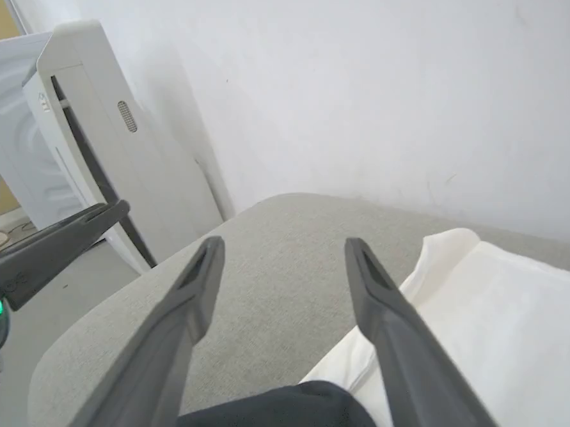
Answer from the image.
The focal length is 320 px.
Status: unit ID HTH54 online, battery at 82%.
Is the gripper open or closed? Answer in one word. Open
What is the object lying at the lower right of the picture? It looks like a piece of white cloth.
which is deeper the spot at (353, 334) or the spot at (446, 151) The spot at (446, 151).
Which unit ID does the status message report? The status message reports unit ID HTH54.
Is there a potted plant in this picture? No, there is no potted plant in view.
